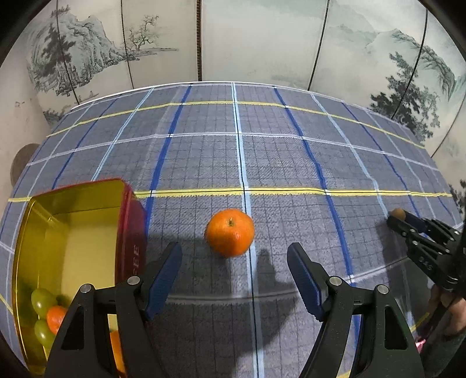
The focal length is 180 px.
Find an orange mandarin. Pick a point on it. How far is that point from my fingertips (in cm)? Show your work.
Where the fingertips would meet: at (232, 243), depth ≈ 13.1 cm
Orange mandarin: at (230, 233), depth ≈ 13.6 cm
Ahead = object depth − fingertip depth = 13.6 − 13.1 = 0.5 cm
Right of the fingertips ≈ -0.2 cm
Down from the fingertips ≈ -0.7 cm
Straight-line distance = √(ahead² + right² + down²) = √(0.5² + (-0.2)² + (-0.7)²) = 0.9 cm
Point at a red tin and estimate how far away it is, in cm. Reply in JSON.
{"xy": [128, 203], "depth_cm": 13.0}
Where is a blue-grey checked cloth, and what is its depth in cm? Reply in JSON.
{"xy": [277, 151], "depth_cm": 23.8}
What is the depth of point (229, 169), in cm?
21.2
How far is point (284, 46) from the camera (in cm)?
51.2
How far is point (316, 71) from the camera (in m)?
0.585
